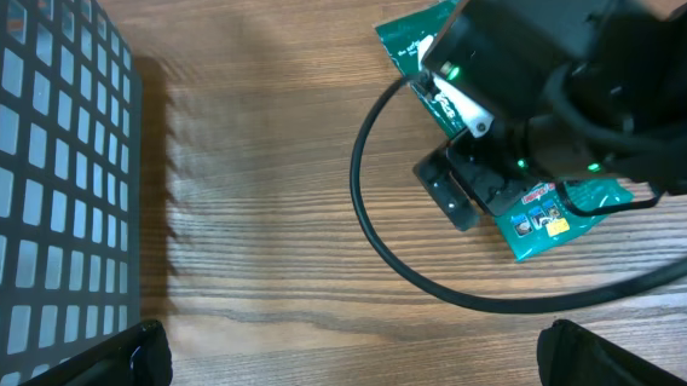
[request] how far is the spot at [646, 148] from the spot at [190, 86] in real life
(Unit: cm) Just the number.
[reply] 42.6
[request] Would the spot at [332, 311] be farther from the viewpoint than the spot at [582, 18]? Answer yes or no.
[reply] Yes.
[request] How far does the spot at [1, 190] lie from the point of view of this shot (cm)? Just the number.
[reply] 21.3
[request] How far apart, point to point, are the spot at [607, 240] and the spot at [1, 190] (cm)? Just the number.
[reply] 47.3
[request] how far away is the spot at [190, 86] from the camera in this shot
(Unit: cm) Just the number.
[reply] 44.4
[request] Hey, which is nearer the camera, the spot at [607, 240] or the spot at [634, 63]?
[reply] spot at [634, 63]
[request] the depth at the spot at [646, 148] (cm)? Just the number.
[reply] 13.9
